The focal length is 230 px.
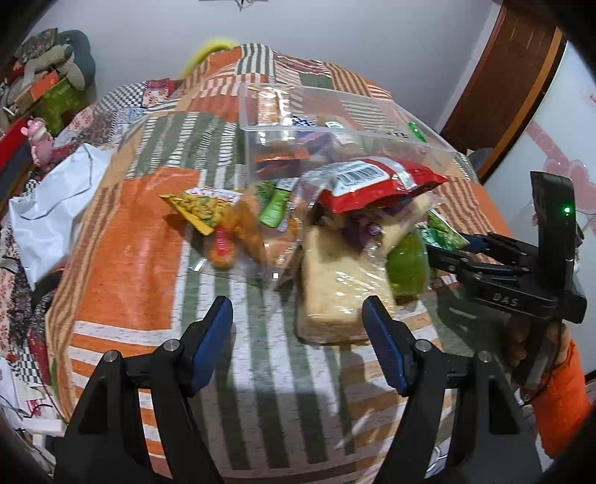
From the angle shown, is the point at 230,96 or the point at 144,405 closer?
the point at 144,405

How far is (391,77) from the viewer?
1.387 metres

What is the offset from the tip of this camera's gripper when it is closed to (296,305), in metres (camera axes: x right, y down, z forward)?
(-0.001, 0.011, 0.026)

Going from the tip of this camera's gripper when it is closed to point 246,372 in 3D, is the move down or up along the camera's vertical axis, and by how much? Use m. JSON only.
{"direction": "down", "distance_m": 0.047}

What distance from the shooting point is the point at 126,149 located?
250 millimetres

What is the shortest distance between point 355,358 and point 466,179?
0.376 m

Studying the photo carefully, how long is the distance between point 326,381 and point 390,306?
0.205 ft

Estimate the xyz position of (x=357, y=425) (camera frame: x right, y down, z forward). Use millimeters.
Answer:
(37, 116, 105)

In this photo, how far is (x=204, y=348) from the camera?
0.246ft

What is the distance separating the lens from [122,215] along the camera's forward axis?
0.198 m

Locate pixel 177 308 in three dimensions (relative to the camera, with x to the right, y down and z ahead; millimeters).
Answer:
(-87, 49, 141)

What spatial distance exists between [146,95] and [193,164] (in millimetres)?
768

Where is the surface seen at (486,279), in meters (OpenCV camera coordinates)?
(0.132, 0.028, 0.119)

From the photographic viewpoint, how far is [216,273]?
0.165m

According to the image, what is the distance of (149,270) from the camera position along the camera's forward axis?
0.157m

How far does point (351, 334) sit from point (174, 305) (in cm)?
12.4

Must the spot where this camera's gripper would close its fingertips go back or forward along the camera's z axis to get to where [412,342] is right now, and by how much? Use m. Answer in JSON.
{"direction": "back", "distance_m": 0.056}

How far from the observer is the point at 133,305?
0.459 feet

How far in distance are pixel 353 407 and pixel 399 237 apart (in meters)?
0.118

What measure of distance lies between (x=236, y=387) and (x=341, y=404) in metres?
0.066

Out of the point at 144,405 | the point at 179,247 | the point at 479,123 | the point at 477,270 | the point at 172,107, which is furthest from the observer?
the point at 479,123

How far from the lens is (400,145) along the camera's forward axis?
210 millimetres

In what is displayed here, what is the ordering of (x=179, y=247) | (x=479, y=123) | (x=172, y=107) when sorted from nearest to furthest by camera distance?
(x=179, y=247) < (x=172, y=107) < (x=479, y=123)

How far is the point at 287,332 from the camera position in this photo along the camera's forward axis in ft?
0.471

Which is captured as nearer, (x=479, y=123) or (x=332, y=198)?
(x=332, y=198)

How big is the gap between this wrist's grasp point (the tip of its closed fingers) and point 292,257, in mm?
25
